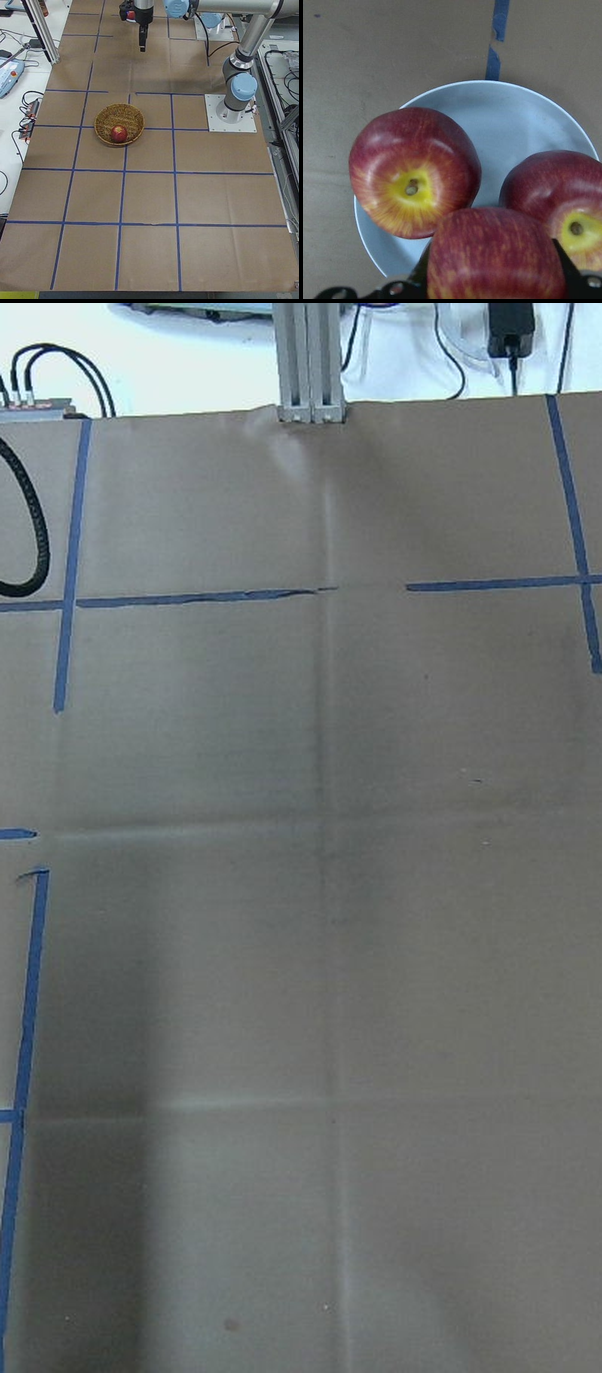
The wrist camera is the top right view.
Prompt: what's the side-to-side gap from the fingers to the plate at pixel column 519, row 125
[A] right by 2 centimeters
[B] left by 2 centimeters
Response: [A]

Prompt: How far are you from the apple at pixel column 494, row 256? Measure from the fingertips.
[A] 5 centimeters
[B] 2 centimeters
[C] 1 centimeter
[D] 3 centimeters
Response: [A]

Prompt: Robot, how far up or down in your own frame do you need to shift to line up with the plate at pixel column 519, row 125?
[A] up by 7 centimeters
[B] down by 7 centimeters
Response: [A]

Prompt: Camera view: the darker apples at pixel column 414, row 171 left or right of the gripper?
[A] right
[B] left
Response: [B]

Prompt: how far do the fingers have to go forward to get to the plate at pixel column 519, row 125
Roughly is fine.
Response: 6 centimeters

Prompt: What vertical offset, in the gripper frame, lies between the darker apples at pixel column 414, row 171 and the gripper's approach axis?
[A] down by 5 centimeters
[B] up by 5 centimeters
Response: [B]

